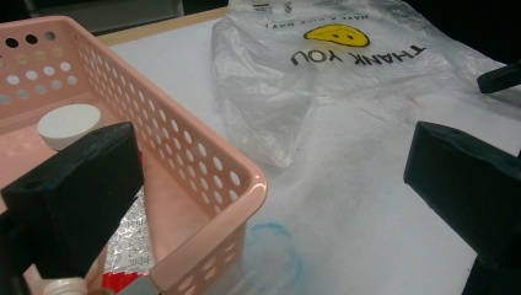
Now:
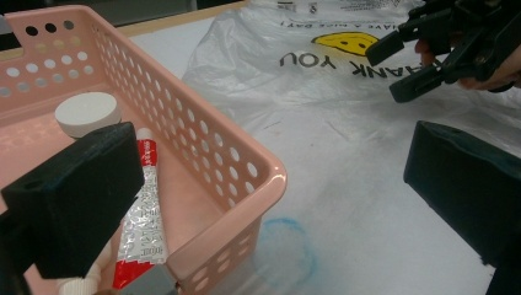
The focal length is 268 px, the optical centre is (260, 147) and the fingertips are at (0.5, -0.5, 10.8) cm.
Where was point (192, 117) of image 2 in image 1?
[176, 127]
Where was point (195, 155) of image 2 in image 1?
[181, 164]
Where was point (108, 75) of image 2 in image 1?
[93, 85]
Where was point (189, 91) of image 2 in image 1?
[171, 102]
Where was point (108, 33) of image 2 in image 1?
[90, 43]
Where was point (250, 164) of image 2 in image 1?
[232, 173]
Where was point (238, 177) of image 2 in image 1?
[223, 186]
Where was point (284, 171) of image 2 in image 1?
[265, 180]
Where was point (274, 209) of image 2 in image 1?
[259, 215]
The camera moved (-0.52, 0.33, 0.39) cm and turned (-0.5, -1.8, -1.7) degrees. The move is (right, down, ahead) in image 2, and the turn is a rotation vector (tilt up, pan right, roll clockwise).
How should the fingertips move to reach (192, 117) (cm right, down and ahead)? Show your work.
Same point in image 1: (176, 127)
Lens distortion: small
Corrected for the turn = (176, 127) rotated by (0.5, 1.8, 1.7) degrees = (186, 123)
Disparity in x = 186 − 192 = -6 px, too small to triangulate
Estimated depth ≈ 17.4 cm
Right of the camera = (x − centre x) × depth ÷ focal length = (192 − 260) × 17.4 ÷ 268 = -4.4 cm
Down from the camera = (y − centre y) × depth ÷ focal length = (117 − 147) × 17.4 ÷ 268 = -1.9 cm
Offset = (right, down, depth) − fingertips = (-4.4, -1.9, 17.4) − (0.5, -0.5, 10.8) = (-4.9, -1.4, 6.6) cm
Between the fingers? no
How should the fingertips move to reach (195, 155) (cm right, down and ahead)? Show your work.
Same point in image 1: (181, 164)
Lens distortion: small
Corrected for the turn = (181, 164) rotated by (0.5, 1.8, 1.7) degrees = (190, 159)
Disparity in x = 190 − 195 = -5 px, too small to triangulate
Estimated depth ≈ 19.5 cm
Right of the camera = (x − centre x) × depth ÷ focal length = (195 − 260) × 19.5 ÷ 268 = -4.7 cm
Down from the camera = (y − centre y) × depth ÷ focal length = (155 − 147) × 19.5 ÷ 268 = 0.6 cm
Offset = (right, down, depth) − fingertips = (-4.7, 0.6, 19.5) − (0.5, -0.5, 10.8) = (-5.2, 1.1, 8.7) cm
Between the fingers? no
